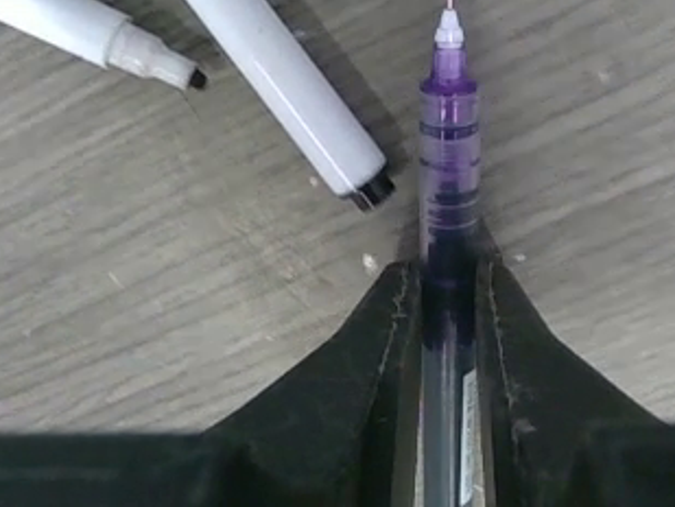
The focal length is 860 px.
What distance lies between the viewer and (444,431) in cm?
15.5

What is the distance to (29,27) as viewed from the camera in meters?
0.135

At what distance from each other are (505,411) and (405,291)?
4.5cm

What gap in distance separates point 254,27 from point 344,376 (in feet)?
0.189

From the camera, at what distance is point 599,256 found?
14.2 centimetres

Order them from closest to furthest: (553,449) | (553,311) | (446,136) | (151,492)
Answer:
(151,492)
(553,449)
(446,136)
(553,311)

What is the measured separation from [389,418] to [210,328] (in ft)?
0.267

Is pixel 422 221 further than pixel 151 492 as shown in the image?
Yes

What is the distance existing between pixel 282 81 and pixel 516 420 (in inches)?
2.70

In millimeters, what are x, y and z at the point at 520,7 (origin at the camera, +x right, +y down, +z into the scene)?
(28, -37, 125)

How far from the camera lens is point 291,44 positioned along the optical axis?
128mm

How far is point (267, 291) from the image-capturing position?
0.158m

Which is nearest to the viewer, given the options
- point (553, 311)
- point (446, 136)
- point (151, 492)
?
point (151, 492)

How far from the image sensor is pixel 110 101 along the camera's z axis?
14.6cm

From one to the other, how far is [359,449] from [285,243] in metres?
0.083

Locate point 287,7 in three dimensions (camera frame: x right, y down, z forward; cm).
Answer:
(-0.8, -3.8, 13.2)

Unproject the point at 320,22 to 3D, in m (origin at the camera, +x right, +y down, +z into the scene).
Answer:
(-0.003, -0.036, 0.132)

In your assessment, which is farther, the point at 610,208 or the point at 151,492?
the point at 610,208

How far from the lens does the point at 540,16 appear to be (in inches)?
4.93

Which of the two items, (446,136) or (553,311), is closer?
(446,136)

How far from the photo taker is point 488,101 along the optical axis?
13.3 cm

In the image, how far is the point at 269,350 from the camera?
0.539 feet
